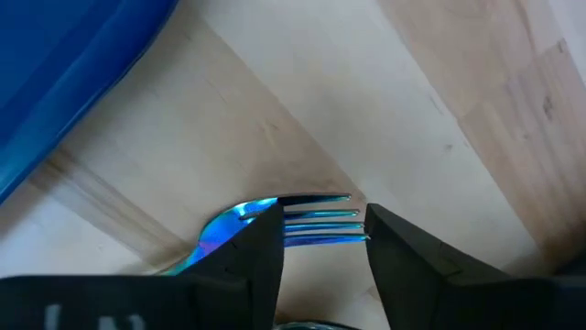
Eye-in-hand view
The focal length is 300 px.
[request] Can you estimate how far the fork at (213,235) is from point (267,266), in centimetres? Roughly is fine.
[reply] 5 cm
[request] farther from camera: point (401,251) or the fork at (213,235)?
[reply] the fork at (213,235)
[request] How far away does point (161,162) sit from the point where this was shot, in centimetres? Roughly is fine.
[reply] 11 cm
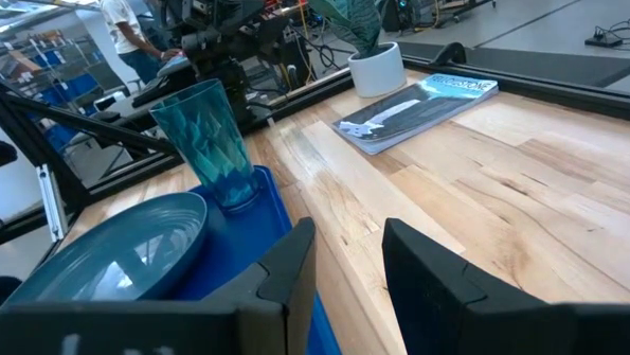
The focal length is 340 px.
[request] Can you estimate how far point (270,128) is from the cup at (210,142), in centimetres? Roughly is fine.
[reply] 31 cm
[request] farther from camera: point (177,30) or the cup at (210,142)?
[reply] point (177,30)
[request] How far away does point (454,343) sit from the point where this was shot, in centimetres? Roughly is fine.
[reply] 6 cm
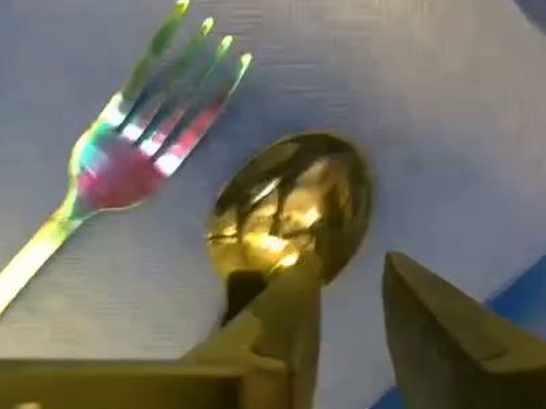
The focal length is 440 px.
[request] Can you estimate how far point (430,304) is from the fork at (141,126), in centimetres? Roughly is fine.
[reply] 10 cm
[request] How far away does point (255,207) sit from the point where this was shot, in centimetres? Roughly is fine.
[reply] 13 cm
